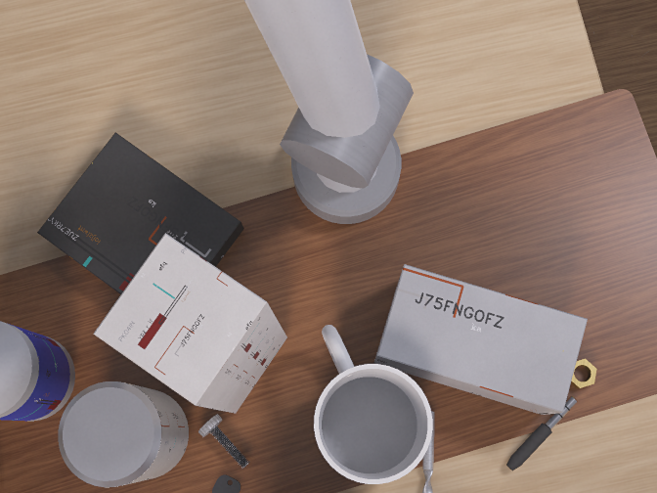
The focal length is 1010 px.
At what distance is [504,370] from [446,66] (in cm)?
25.8

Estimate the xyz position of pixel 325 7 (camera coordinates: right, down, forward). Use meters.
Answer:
(-0.002, -0.112, 0.473)

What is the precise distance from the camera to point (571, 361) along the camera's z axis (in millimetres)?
682

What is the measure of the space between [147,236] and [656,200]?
389 mm

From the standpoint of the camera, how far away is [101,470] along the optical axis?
24.67 inches

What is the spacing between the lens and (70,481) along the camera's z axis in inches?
29.33

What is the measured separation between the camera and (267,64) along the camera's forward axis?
2.641ft

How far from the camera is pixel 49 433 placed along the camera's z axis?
75.2 centimetres

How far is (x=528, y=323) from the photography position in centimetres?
68.7

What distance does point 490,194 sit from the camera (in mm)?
781

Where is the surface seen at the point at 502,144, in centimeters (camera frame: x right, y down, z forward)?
(13.5, -8.0, 78.8)

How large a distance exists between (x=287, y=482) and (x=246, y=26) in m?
0.359

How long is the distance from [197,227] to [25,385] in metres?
0.175

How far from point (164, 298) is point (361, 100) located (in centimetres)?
16.0

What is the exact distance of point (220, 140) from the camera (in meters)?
0.794

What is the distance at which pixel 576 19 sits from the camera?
808 mm

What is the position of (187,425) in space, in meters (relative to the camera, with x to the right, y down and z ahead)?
(-0.104, 0.132, 0.743)
